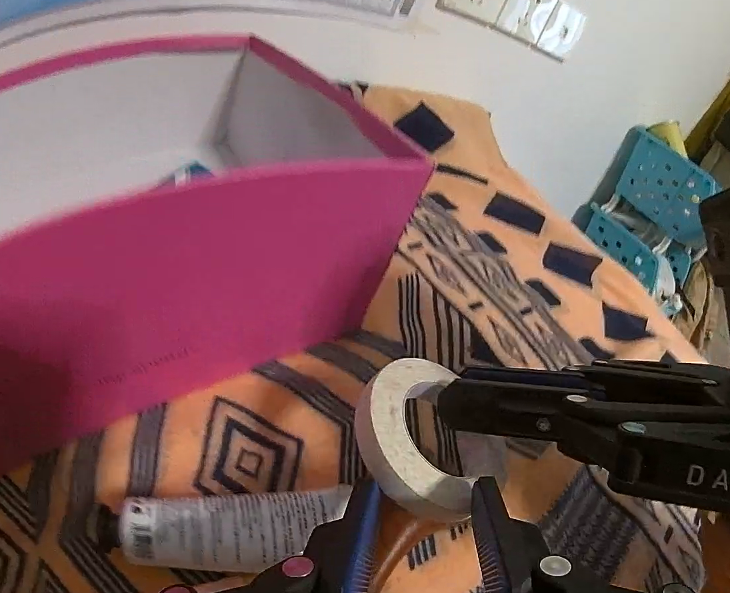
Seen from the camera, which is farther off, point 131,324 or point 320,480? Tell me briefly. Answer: Probably point 320,480.
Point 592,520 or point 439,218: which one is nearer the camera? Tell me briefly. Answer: Point 592,520 is closer to the camera.
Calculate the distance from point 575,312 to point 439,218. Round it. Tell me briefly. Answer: About 14 cm.
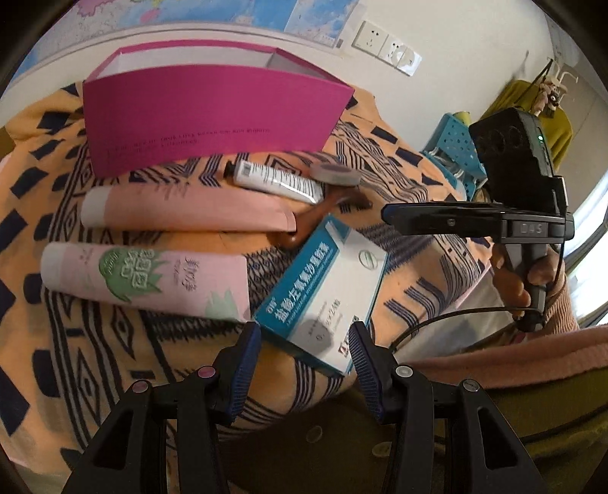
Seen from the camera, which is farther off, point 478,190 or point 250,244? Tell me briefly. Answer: Probably point 478,190.
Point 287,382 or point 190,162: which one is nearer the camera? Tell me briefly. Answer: Point 287,382 is closer to the camera.
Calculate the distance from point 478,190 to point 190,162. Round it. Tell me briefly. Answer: About 129 cm.
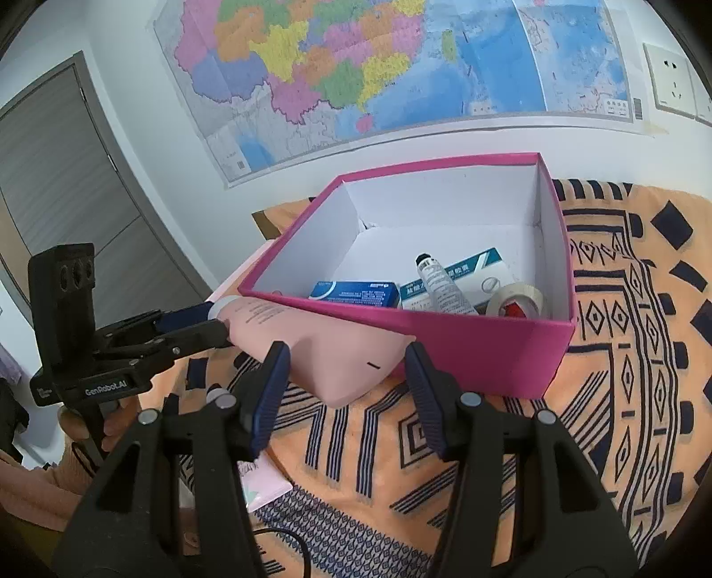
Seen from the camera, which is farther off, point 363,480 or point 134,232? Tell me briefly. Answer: Probably point 134,232.
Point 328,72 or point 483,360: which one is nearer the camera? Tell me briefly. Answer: Point 483,360 is closer to the camera.
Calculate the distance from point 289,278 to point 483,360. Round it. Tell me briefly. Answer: About 24 cm.
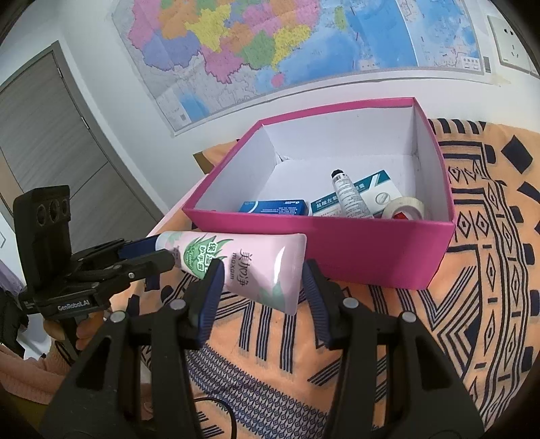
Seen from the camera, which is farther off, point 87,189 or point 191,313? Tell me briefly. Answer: Probably point 87,189.
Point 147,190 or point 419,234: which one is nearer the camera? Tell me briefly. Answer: Point 419,234 is closer to the camera.
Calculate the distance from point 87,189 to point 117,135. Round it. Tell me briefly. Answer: About 40 cm.
